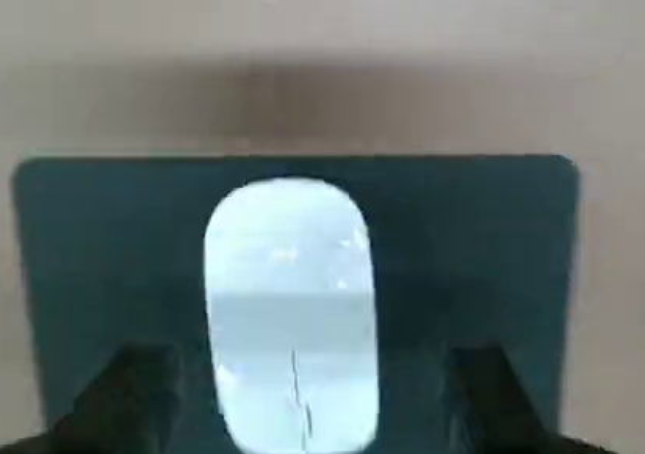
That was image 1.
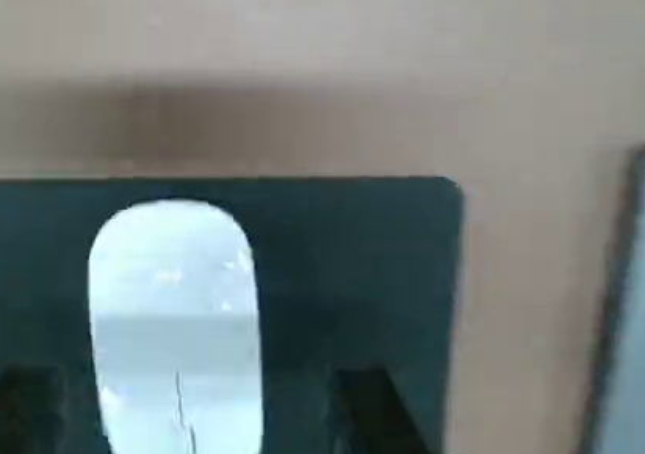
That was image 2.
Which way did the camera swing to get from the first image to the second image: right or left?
right
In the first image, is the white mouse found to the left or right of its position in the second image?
right
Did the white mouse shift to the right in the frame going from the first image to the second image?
no
